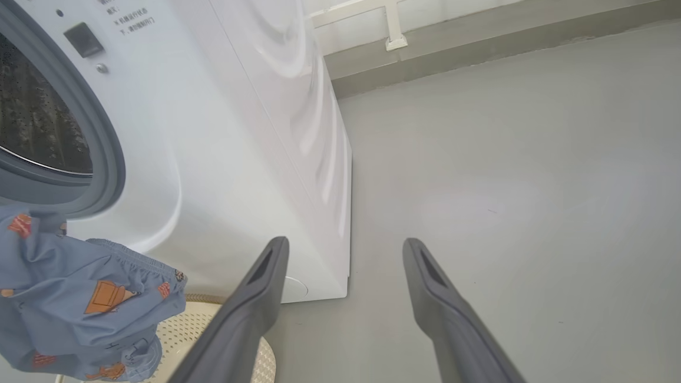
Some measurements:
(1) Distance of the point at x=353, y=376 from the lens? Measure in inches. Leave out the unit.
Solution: 16.0
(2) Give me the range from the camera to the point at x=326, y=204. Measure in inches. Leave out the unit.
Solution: 18.2
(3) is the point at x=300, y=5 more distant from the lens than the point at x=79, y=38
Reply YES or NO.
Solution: YES.
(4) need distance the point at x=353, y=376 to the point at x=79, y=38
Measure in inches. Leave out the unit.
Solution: 19.5
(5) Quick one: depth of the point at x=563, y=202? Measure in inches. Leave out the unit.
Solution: 20.5
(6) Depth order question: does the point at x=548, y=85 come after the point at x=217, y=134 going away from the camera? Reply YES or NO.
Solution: YES.
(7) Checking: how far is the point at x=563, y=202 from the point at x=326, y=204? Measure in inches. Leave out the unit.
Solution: 17.0
